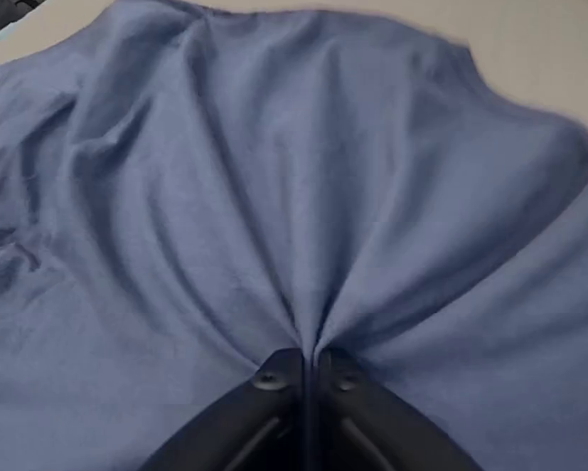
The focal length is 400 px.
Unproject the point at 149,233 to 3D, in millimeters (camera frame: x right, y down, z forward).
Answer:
(-59, 0, 161)

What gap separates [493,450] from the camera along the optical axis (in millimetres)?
108

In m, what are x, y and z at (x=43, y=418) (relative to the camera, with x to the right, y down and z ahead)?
(-0.096, 0.073, 0.128)

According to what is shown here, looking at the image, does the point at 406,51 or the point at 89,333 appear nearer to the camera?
the point at 89,333

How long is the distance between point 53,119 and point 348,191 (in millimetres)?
175

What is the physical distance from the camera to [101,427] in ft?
0.409

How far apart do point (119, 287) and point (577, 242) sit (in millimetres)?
178

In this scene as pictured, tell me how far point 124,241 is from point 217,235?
44 millimetres

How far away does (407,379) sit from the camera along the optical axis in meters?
0.124

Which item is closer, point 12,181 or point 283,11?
point 12,181

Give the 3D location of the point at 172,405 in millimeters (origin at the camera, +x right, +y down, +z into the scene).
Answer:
(-41, 58, 126)

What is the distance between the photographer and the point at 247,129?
18.4cm

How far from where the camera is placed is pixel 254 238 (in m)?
0.153

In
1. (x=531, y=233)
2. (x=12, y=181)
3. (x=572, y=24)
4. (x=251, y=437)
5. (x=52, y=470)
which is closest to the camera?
(x=251, y=437)

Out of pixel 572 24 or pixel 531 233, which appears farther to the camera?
pixel 572 24

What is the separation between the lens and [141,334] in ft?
0.466

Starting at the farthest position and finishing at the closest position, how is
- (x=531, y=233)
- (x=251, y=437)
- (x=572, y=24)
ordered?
(x=572, y=24) > (x=531, y=233) > (x=251, y=437)

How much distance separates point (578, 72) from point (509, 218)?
0.151 metres

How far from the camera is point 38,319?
0.150 m

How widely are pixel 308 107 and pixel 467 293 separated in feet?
0.351

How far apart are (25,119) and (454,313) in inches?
9.83

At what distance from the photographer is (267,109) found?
0.622ft

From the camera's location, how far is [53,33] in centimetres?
30.8
